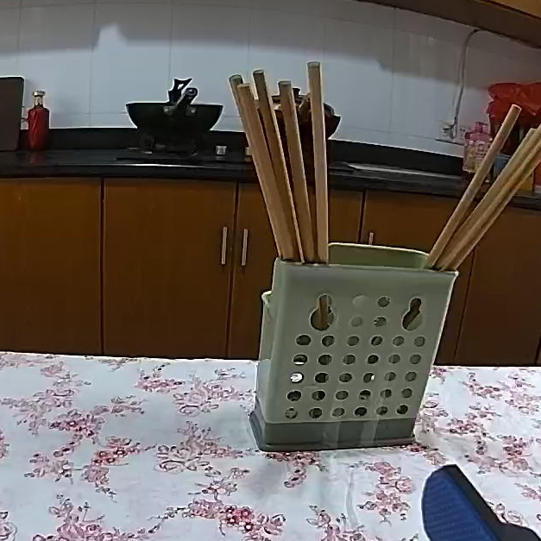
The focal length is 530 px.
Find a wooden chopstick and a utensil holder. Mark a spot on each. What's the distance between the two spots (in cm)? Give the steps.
Wooden chopstick: pixel (446, 237), depth ≈ 32.5 cm
Utensil holder: pixel (350, 327), depth ≈ 34.7 cm
Gap across the image ≈ 8.7 cm
Depth gap = 34.7 − 32.5 = 2.2 cm
Straight-line distance = √(gap across the image² + depth gap²) = √(8.7² + 2.2²) = 9.0 cm
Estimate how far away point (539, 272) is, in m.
1.57
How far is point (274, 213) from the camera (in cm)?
30.5
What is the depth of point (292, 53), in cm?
182.5
